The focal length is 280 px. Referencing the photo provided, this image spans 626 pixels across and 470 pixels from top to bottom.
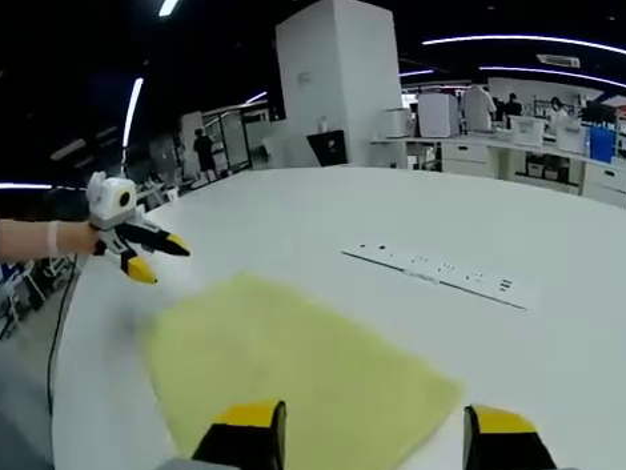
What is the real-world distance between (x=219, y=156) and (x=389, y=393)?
629.0cm

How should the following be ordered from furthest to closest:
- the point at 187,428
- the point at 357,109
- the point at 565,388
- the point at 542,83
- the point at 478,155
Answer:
1. the point at 542,83
2. the point at 357,109
3. the point at 478,155
4. the point at 187,428
5. the point at 565,388

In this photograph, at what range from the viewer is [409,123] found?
229.2 centimetres

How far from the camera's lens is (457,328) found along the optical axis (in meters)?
0.243

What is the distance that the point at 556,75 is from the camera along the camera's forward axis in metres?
3.532

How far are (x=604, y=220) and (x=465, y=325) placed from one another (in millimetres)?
540

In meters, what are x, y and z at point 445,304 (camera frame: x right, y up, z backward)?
(0.147, -0.076, -0.281)

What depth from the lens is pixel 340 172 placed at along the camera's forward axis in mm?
1150

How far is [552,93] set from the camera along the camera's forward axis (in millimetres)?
3758

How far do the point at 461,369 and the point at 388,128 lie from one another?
2.522m

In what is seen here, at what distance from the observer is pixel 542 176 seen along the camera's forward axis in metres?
3.151

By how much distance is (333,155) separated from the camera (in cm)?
261.1

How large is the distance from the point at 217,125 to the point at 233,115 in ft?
1.361

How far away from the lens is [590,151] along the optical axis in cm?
121.4

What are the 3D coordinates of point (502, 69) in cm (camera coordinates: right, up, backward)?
(383.4, 388.3, -433.8)

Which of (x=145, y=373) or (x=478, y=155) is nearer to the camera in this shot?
(x=145, y=373)

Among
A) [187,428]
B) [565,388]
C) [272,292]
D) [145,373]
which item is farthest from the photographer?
[272,292]

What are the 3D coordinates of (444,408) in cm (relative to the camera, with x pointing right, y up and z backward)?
(9.4, -13.0, -16.3)

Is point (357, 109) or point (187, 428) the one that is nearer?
point (187, 428)

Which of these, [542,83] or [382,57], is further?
[542,83]

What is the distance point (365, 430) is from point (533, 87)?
6.875 metres

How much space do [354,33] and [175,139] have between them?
4.608m

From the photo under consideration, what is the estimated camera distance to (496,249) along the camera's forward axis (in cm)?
36.3
